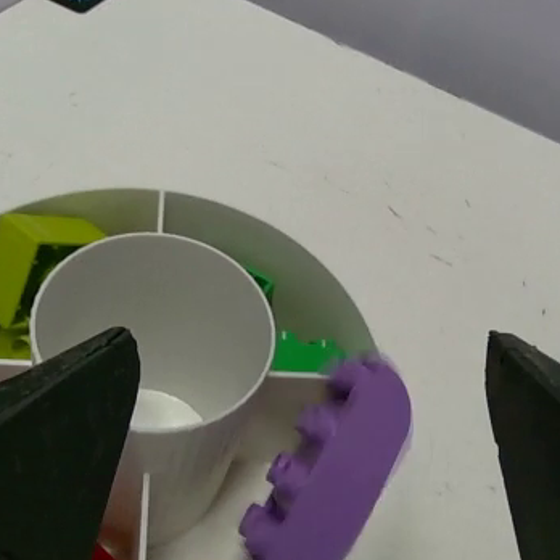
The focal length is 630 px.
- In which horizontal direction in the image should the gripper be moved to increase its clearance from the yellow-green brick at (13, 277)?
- right
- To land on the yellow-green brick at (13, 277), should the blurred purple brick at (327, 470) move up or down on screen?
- up
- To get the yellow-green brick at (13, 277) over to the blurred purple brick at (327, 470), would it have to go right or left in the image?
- right
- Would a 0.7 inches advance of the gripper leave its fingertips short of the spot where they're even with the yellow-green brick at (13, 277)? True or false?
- true
